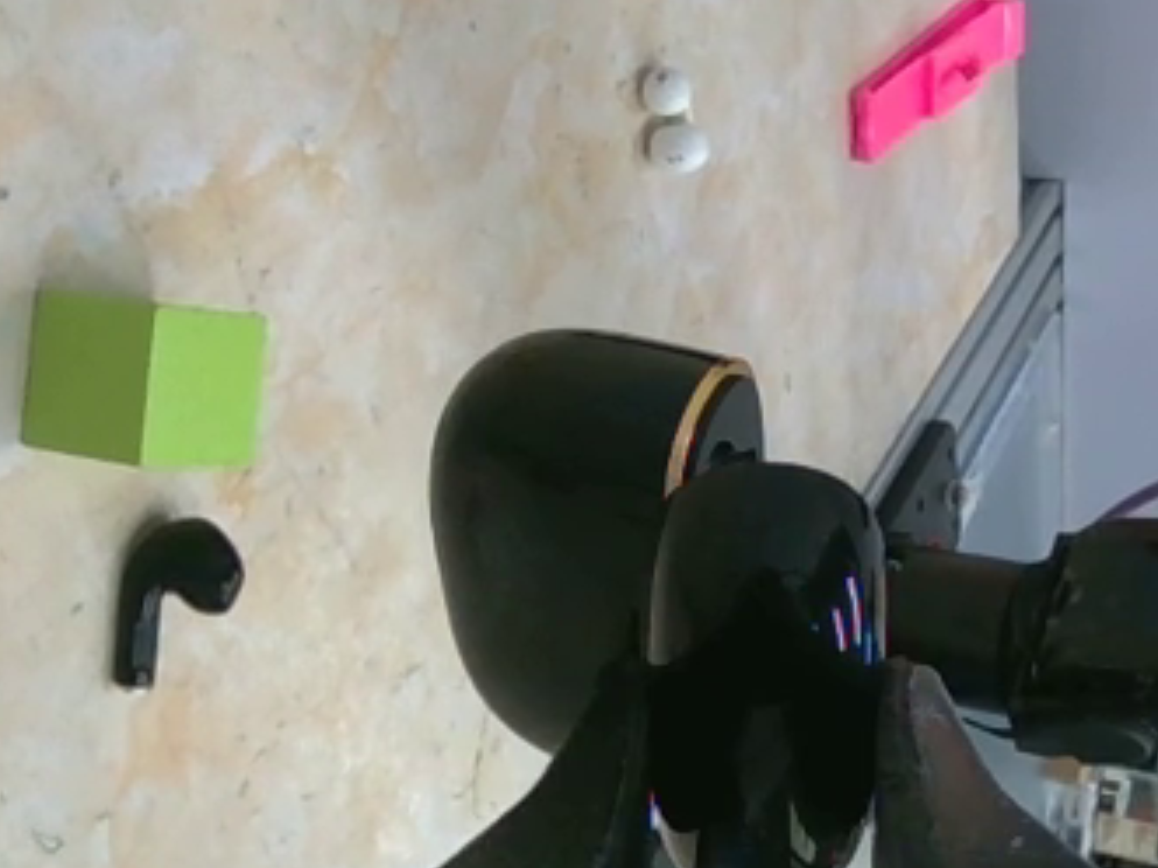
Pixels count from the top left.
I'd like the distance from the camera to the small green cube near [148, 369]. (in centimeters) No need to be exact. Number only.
23
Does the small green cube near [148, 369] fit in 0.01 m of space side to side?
no
